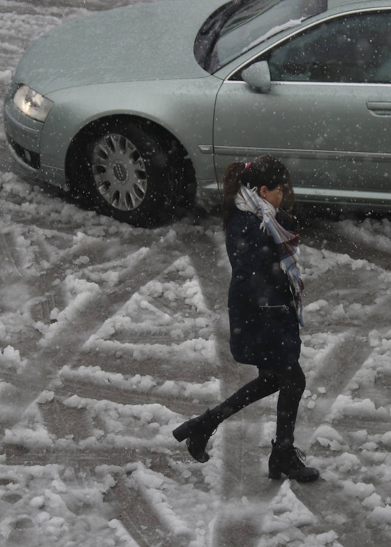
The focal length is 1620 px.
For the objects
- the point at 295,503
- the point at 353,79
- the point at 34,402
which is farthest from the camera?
the point at 353,79

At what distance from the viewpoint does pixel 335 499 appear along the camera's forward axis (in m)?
7.39

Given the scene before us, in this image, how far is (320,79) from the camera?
34.7 feet

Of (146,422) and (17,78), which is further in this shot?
(17,78)

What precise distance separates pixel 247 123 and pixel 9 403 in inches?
118

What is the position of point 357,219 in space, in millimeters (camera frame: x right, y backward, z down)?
(1193, -11883, -396)

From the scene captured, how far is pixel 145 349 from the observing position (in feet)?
30.7

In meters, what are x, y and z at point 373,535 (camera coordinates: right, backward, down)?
(0.77, -6.99, 1.13)

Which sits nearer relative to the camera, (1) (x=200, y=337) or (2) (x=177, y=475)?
(2) (x=177, y=475)

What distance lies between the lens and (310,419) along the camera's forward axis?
8367 millimetres

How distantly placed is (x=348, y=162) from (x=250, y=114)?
723 mm

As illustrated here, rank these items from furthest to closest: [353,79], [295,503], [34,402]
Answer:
[353,79], [34,402], [295,503]

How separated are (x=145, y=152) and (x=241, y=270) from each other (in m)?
4.64

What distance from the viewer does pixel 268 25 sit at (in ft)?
36.2

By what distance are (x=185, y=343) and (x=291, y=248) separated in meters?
2.89

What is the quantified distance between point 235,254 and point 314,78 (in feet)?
13.8

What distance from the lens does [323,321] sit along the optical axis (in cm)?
980

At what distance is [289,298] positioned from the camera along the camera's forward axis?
6.75m

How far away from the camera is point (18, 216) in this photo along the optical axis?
39.7 feet

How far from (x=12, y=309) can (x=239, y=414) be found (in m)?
2.14

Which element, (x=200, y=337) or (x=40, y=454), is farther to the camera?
(x=200, y=337)

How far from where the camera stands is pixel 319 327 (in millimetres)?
9703

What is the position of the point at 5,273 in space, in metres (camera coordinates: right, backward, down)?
(-1.27, -10.77, 0.00)
